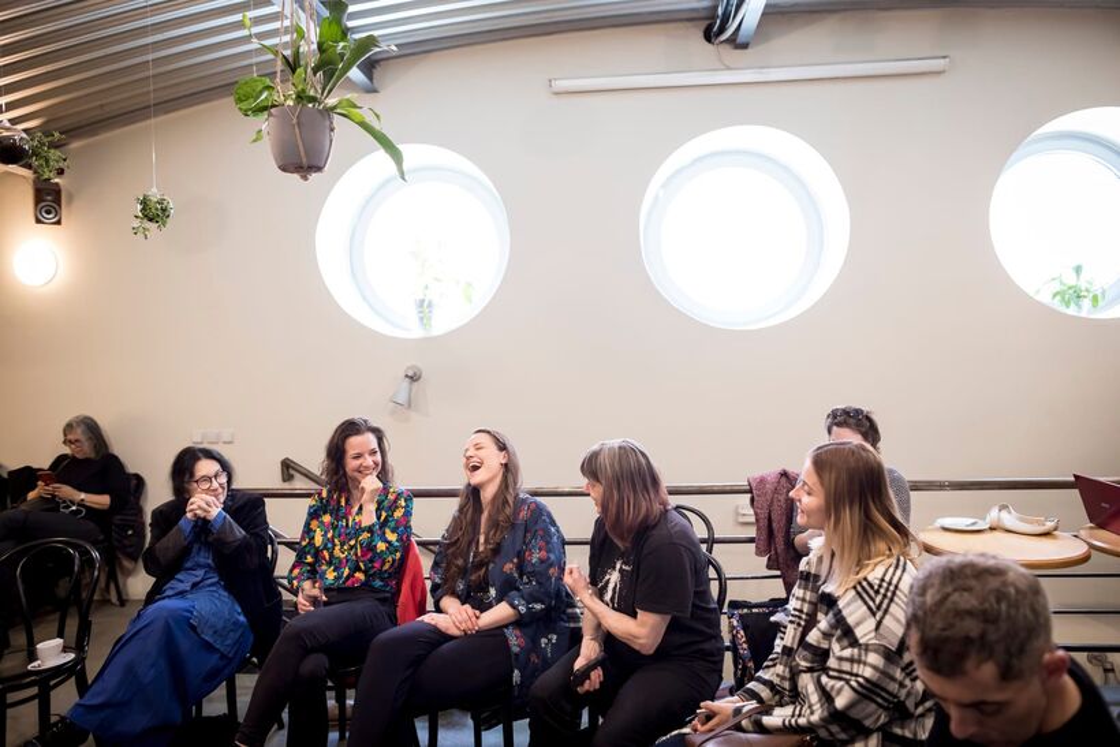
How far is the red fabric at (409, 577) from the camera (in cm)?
279.9
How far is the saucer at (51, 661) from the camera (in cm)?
263.9
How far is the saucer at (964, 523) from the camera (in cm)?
299.6
